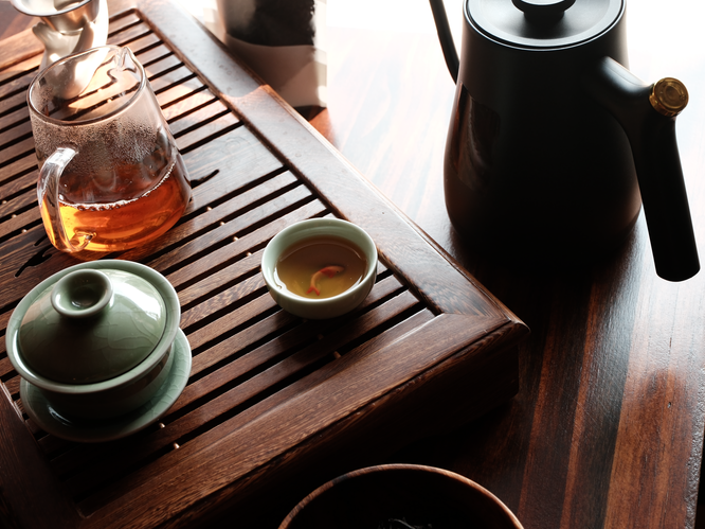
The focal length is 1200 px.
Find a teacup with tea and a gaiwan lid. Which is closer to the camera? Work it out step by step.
Teacup with tea: at (320, 267), depth ≈ 72.7 cm
Gaiwan lid: at (91, 325), depth ≈ 62.0 cm
Depths: 62.0 < 72.7
Closer: gaiwan lid
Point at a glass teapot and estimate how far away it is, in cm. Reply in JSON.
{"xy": [104, 154], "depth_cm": 73.5}
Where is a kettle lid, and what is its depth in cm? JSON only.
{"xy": [545, 4], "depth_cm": 65.5}
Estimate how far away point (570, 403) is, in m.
0.71
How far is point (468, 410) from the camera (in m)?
0.70
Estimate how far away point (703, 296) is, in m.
0.76
